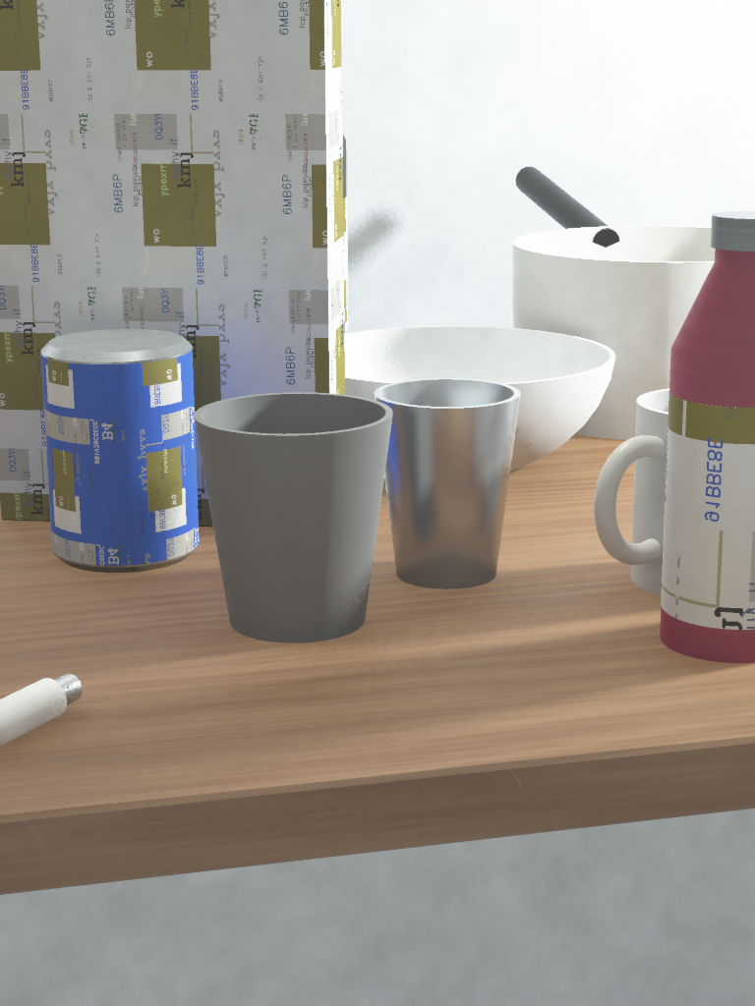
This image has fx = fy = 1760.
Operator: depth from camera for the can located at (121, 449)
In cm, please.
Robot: 84.4 cm
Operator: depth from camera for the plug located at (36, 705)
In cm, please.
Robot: 66.8 cm
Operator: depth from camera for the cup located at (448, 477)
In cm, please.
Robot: 81.6 cm
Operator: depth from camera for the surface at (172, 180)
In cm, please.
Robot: 89.4 cm
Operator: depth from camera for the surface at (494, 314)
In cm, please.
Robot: 156.3 cm
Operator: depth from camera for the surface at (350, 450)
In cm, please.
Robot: 73.9 cm
